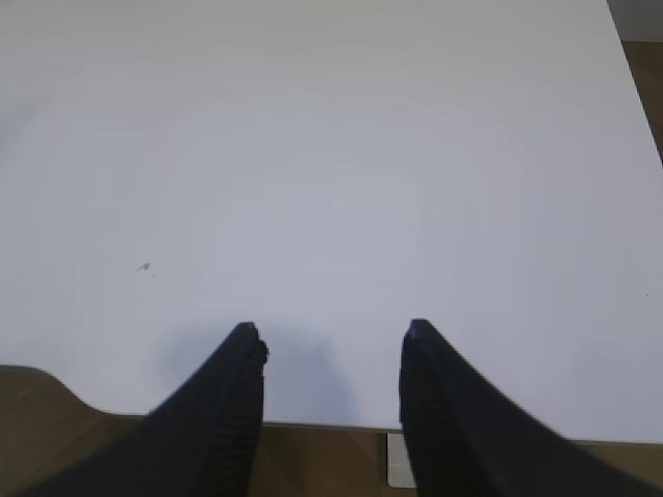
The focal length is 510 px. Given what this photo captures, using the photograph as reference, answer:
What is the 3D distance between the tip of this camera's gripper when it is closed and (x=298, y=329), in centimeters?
21.7

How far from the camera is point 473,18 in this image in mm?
490

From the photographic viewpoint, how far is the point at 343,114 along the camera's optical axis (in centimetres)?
42.5

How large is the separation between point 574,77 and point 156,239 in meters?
0.377

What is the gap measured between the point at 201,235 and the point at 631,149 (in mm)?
345

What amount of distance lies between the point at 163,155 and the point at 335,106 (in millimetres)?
146

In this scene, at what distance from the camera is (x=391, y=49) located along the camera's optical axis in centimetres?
46.6

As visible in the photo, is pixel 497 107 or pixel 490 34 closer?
pixel 497 107

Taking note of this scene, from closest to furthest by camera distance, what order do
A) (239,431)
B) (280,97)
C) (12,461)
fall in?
1. (239,431)
2. (280,97)
3. (12,461)

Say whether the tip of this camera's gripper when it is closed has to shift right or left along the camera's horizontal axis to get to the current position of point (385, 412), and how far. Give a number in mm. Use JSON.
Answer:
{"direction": "right", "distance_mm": 33}

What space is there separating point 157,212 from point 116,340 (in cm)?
9.6

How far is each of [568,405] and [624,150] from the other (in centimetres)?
21.7

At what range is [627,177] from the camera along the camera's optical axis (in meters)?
0.398

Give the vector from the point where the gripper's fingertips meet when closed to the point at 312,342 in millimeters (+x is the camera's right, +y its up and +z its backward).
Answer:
(-12, -48, -208)

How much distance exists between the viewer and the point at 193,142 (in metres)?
0.407

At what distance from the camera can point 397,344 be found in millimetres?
330

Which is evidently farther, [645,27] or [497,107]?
[645,27]

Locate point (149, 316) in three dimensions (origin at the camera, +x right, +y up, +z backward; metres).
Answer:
(-0.121, -0.058, -0.335)

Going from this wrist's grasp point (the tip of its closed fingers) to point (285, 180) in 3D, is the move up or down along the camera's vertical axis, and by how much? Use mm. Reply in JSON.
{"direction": "up", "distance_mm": 62}

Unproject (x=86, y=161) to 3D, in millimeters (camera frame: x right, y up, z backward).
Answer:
(-190, 52, -395)

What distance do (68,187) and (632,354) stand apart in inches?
16.11

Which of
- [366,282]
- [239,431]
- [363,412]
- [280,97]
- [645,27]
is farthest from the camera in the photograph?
[645,27]

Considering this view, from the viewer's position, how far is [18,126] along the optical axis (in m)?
0.410

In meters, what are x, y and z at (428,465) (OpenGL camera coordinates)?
(0.018, -0.045, -0.096)

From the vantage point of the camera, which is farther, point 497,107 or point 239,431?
point 497,107

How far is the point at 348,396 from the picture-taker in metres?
0.314

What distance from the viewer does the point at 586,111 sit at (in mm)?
432
